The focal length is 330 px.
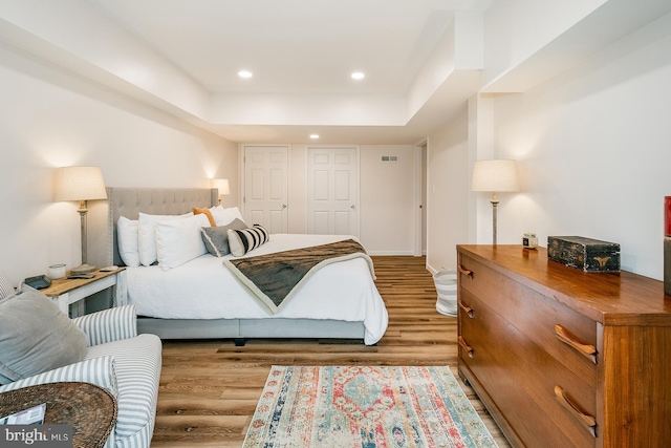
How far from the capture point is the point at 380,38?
2.77 metres

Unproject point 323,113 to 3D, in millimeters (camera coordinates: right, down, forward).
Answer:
(-159, -1455, 4305)

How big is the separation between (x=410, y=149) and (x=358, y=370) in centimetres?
485

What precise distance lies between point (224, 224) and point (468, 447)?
10.1ft

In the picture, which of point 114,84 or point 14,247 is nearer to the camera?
point 14,247

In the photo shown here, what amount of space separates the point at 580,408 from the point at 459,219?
9.81 feet

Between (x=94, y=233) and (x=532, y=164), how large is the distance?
3333 millimetres

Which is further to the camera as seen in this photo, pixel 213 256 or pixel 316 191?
pixel 316 191

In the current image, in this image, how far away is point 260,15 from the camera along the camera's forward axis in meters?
2.43

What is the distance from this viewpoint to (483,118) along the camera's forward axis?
9.21ft

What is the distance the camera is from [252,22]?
2.54 metres

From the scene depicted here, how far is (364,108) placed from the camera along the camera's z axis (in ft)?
14.2

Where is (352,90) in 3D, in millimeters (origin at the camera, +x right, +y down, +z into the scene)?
(221, -1704, 4168)

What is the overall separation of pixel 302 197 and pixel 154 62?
11.5ft

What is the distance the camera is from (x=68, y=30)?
208 centimetres

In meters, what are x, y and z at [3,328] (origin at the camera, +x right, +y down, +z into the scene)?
(-1.12, 0.35, 1.10)

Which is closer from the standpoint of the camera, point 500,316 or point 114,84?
point 500,316

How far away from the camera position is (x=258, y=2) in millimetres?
2279

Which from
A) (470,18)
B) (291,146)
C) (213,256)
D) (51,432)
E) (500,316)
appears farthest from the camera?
(291,146)

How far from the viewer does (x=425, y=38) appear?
2770 mm

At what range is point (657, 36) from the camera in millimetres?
1357

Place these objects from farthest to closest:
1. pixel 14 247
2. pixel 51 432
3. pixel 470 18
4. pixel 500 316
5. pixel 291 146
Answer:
pixel 291 146 → pixel 470 18 → pixel 14 247 → pixel 500 316 → pixel 51 432

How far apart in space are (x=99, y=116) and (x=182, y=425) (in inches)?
95.4
